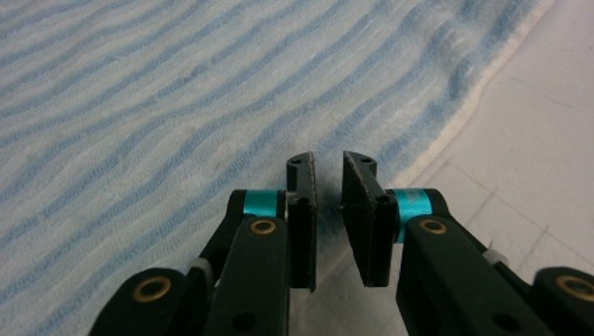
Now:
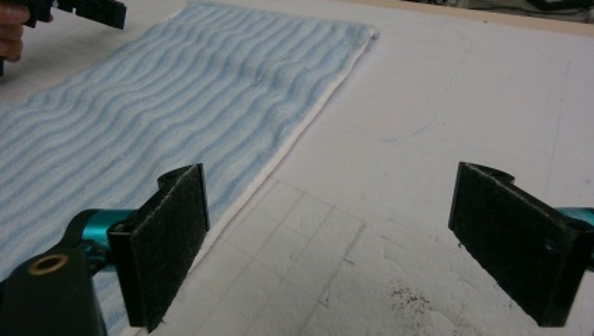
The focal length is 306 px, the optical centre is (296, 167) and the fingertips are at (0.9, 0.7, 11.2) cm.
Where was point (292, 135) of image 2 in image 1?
[480, 81]
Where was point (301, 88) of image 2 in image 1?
[486, 3]
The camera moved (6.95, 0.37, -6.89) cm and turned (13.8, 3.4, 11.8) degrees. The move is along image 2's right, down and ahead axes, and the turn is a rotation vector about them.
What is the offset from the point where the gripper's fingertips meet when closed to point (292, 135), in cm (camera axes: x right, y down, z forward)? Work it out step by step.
In image 1: (480, 81)
Lens distortion: small
Without the rotation = (480, 81) rotated by (-13.8, -3.4, -11.8) degrees = (436, 127)
Disparity in x = 436 - 292 = 144 px
Pixels from centre = 436 - 296 = 140 px
Depth = (focal length * move right - pixels from centre * move ahead) / disparity = (306 * 6.95 - 140 * (-6.89)) / 144 = (2126.7 - (-964.6)) / 144 = 3091.3 / 144 = 21.5 cm
Right of the camera = (x - centre x) * depth / focal length = (292 - 296) * 21.5 / 306 = -0.3 cm
Down from the camera = (y - centre y) * depth / focal length = (135 - 167) * 21.5 / 306 = -2.2 cm
From the fingertips = (right, down, depth) - fingertips = (-0.3, -2.2, 21.5) - (0.9, 0.7, 11.2) = (-1.2, -2.9, 10.3) cm
Between the fingers? no
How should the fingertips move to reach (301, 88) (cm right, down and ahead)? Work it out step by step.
In image 1: (486, 3)
Lens distortion: small
Without the rotation = (486, 3) rotated by (-13.8, -3.4, -11.8) degrees = (419, 63)
Disparity in x = 419 - 301 = 118 px
Pixels from centre = 419 - 296 = 123 px
Depth = (focal length * move right - pixels from centre * move ahead) / disparity = (306 * 6.95 - 123 * (-6.89)) / 118 = (2126.7 - (-847.47)) / 118 = 2974.17 / 118 = 25.2 cm
Right of the camera = (x - centre x) * depth / focal length = (301 - 296) * 25.2 / 306 = 0.4 cm
Down from the camera = (y - centre y) * depth / focal length = (88 - 167) * 25.2 / 306 = -6.5 cm
From the fingertips = (right, down, depth) - fingertips = (0.4, -6.5, 25.2) - (0.9, 0.7, 11.2) = (-0.5, -7.2, 14.0) cm
Between the fingers? no
